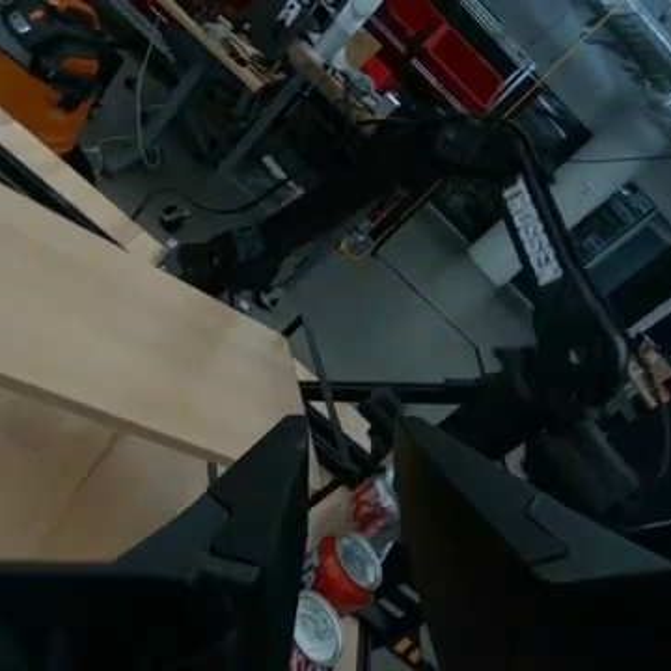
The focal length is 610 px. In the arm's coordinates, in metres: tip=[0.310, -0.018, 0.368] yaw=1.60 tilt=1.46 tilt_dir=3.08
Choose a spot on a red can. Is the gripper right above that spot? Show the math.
Red can: pixel (343, 567)
Where the gripper would land: below the picture
Error right in the picture ≈ 0.241 m
Error up in the picture ≈ 0.267 m
Picture right, in the arm's axes = (cos(yaw), sin(yaw)) = (cos(1.60), sin(1.60)) = (-0.029, 1.000)
Picture up, in the arm's axes = (-sin(yaw), cos(yaw)) = (-1.000, -0.029)
Move = error right · picture right + error up · picture up = 0.241 · (-0.029, 1.000) + 0.267 · (-1.000, -0.029) = (-0.274, 0.233) m
Target = tip + move = (0.310, -0.018) + (-0.274, 0.233) = (0.036, 0.215) m
Length of the move = √((-0.274)² + 0.233²) = 0.360 m
Lined up (within 0.02 m)? 0.360 ≥ 0.02, so no
